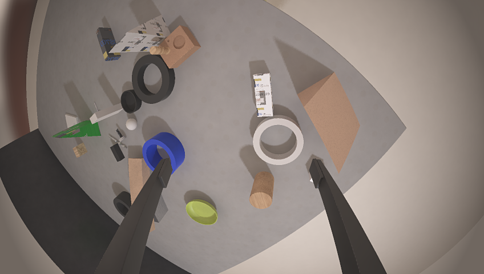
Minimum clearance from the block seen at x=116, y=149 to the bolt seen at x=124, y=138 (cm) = 4 cm
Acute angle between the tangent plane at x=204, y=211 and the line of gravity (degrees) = 90°
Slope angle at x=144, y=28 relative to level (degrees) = 90°
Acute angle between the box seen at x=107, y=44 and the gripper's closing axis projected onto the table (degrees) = 64°
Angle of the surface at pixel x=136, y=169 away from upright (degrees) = 64°
